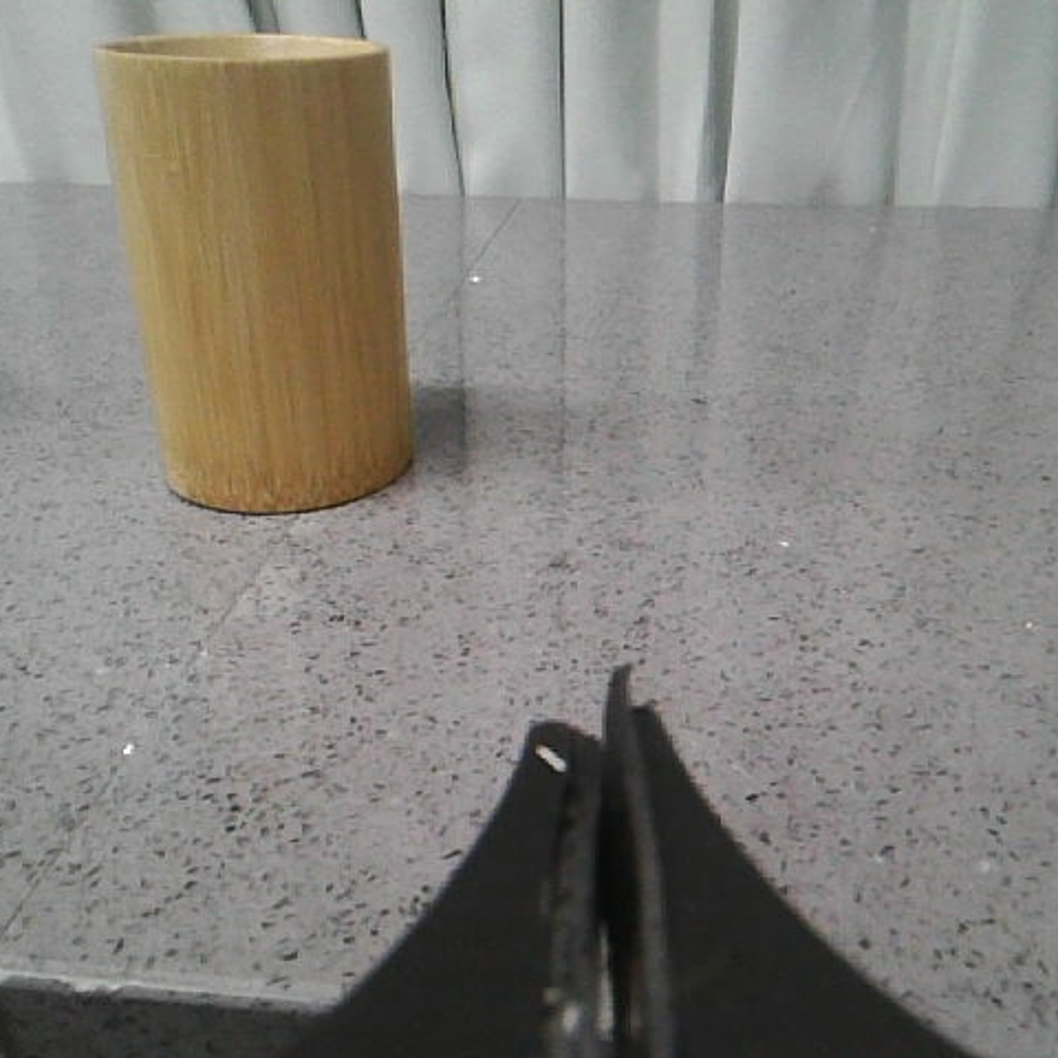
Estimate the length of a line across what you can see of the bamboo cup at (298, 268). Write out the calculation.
Physical size ~ 7.6 cm
Edges: (133, 280), (399, 261)
Size in the image = sqrt((399 - 133)**2 + (280 - 261)**2) = 267 px
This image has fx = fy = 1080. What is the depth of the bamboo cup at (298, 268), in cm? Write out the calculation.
Distance = focal length * physical size / size in the image = 1080 * 7.6 / 267 = 30.7 cm
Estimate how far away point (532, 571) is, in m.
0.305
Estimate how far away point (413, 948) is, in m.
0.073
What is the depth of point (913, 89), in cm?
69.1
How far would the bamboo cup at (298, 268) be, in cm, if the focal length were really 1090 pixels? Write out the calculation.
Distance = focal length * physical size / size in the image = 1090 * 7.6 / 267 = 31.0 cm
